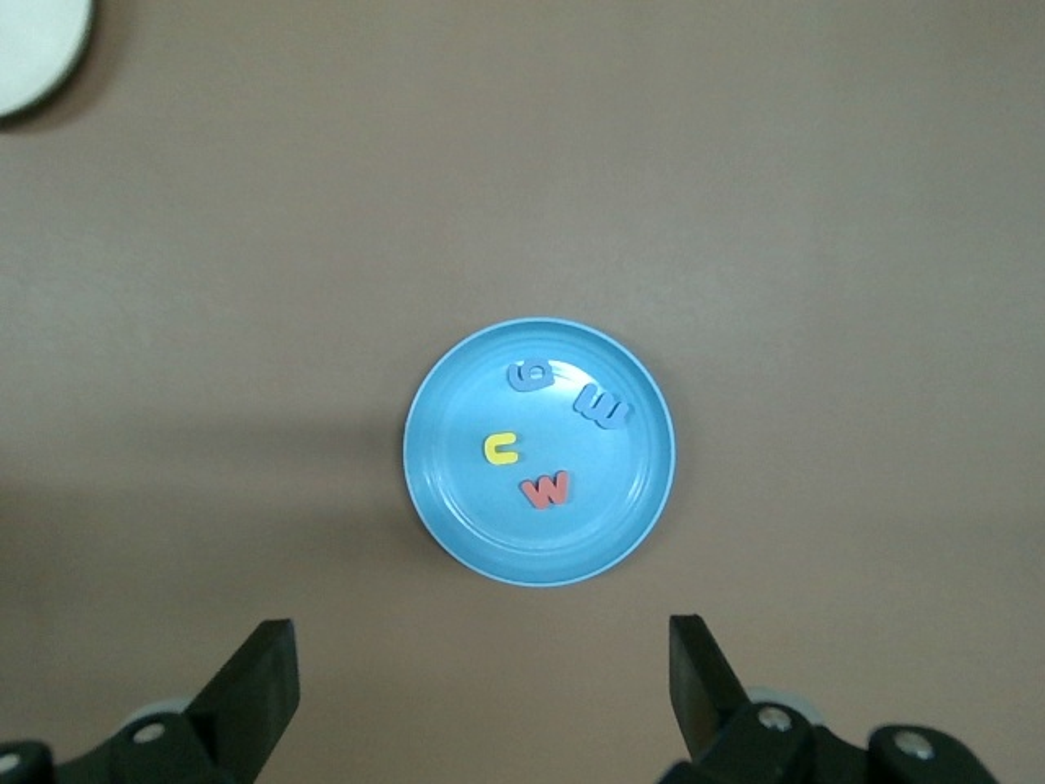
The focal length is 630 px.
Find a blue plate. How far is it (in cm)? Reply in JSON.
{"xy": [539, 445], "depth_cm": 47.9}
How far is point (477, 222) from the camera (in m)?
0.475
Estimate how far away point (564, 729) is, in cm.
49.3
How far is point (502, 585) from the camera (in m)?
0.489
